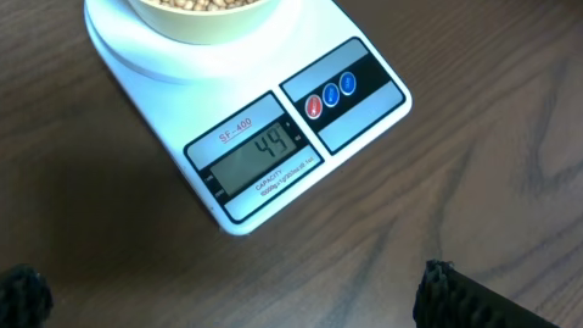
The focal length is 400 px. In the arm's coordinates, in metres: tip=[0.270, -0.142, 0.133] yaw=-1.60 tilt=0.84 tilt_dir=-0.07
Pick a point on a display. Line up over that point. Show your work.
Display: pixel (269, 146)
Going straight down, the gripper lands at: (222, 302)
Offset right in the image: about 0.026 m
Offset up in the image: about 0.088 m
Image right, in the arm's axes = (cos(yaw), sin(yaw)) = (cos(-1.60), sin(-1.60)) = (-0.029, -1.000)
Image up, in the arm's axes = (-sin(yaw), cos(yaw)) = (1.000, -0.029)
Move = offset right * image right + offset up * image up = 0.026 * (-0.029, -1.000) + 0.088 * (1.000, -0.029) = (0.087, -0.029) m
New position = tip + move = (0.270, -0.142) + (0.087, -0.029) = (0.357, -0.171) m
Distance to move = sqrt(0.087^2 + (-0.029)^2) = 0.092 m
Lined up before moving (within 0.02 m)? 0.092 >= 0.02, so no
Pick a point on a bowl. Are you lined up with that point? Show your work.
Bowl: pixel (190, 27)
Going straight down, the gripper lands at: (222, 302)
Offset right in the image: about -0.021 m
Offset up in the image: about 0.134 m
Image right, in the arm's axes = (cos(yaw), sin(yaw)) = (cos(-1.60), sin(-1.60)) = (-0.029, -1.000)
Image up, in the arm's axes = (-sin(yaw), cos(yaw)) = (1.000, -0.029)
Move = offset right * image right + offset up * image up = -0.021 * (-0.029, -1.000) + 0.134 * (1.000, -0.029) = (0.135, 0.017) m
New position = tip + move = (0.270, -0.142) + (0.135, 0.017) = (0.405, -0.125) m
Distance to move = sqrt(0.135^2 + 0.017^2) = 0.136 m
Lined up (within 0.02 m)? 0.136 >= 0.02, so no
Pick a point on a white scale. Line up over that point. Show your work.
White scale: pixel (263, 106)
Going straight down, the gripper lands at: (222, 302)
Offset right in the image: about 0.023 m
Offset up in the image: about 0.113 m
Image right, in the arm's axes = (cos(yaw), sin(yaw)) = (cos(-1.60), sin(-1.60)) = (-0.029, -1.000)
Image up, in the arm's axes = (-sin(yaw), cos(yaw)) = (1.000, -0.029)
Move = offset right * image right + offset up * image up = 0.023 * (-0.029, -1.000) + 0.113 * (1.000, -0.029) = (0.112, -0.026) m
New position = tip + move = (0.270, -0.142) + (0.112, -0.026) = (0.382, -0.168) m
Distance to move = sqrt(0.112^2 + (-0.026)^2) = 0.115 m
Lined up before moving (within 0.02 m)? 0.115 >= 0.02, so no
